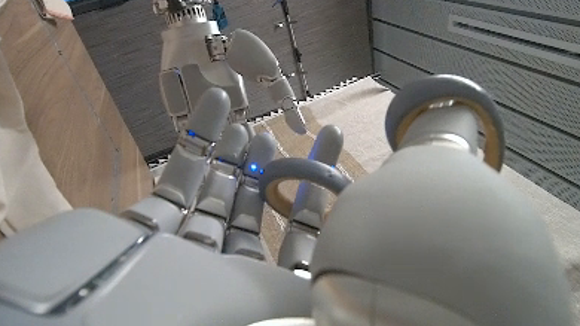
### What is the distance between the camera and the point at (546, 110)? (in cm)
140.0

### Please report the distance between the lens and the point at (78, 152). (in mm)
498

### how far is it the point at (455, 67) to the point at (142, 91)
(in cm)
177.7

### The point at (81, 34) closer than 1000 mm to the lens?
nope

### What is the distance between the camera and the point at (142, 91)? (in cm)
197.1

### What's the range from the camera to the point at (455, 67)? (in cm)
179.6

